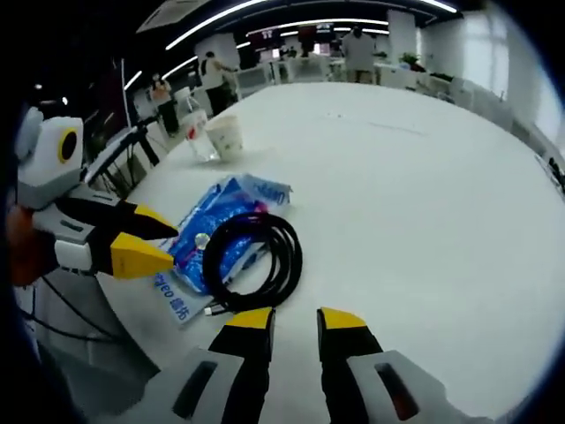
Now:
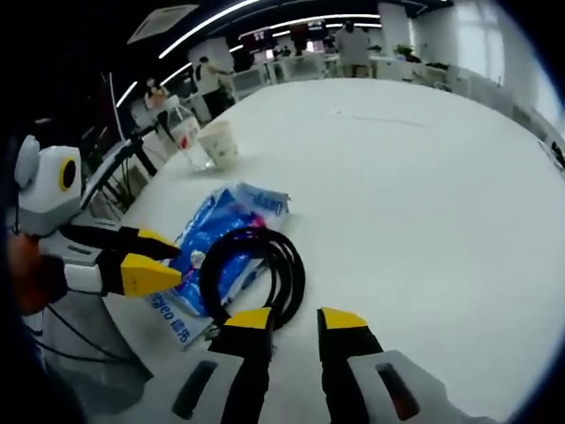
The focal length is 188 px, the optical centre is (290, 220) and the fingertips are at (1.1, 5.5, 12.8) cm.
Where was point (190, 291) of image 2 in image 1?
[192, 270]
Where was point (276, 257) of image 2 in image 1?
[277, 241]
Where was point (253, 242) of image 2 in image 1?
[256, 227]
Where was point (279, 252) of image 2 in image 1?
[280, 237]
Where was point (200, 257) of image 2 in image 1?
[205, 239]
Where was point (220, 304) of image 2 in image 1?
[221, 283]
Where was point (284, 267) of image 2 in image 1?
[284, 251]
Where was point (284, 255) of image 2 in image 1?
[284, 240]
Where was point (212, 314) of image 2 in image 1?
[213, 293]
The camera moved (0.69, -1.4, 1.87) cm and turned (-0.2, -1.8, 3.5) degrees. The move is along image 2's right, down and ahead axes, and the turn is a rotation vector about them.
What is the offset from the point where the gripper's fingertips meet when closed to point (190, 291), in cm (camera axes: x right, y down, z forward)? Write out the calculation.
In image 1: (192, 270)
Lens distortion: too large to triangulate
Depth ~ 16.8 cm
Right of the camera ~ -10.6 cm
Down from the camera ~ 7.6 cm
From the fingertips = (right, down, depth) - fingertips = (-10.6, 7.6, 16.8) - (1.1, 5.5, 12.8) = (-11.7, 2.1, 4.0) cm
Between the fingers? no
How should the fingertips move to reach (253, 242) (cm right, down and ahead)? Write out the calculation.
In image 1: (256, 227)
Lens distortion: small
Corrected for the turn = (256, 227) rotated by (0.2, 1.8, -3.5) degrees = (263, 228)
Shift in y = 228 - 242 = -14 px
Pixels from centre = 228 - 220 = 8 px
Depth = (focal length * move down - pixels from centre * move ahead) / shift = (188 * (-1.4) - 8 * 1.87) / (-14) = (-263.2 - 14.96) / (-14) = -278.16 / (-14) = 19.9 cm
Right of the camera = (x - centre x) * depth / focal length = (253 - 290) * 19.9 / 188 = -3.9 cm
Down from the camera = (y - centre y) * depth / focal length = (242 - 220) * 19.9 / 188 = 2.3 cm
From the fingertips = (right, down, depth) - fingertips = (-3.9, 2.3, 19.9) - (1.1, 5.5, 12.8) = (-5.0, -3.2, 7.1) cm
Between the fingers? no
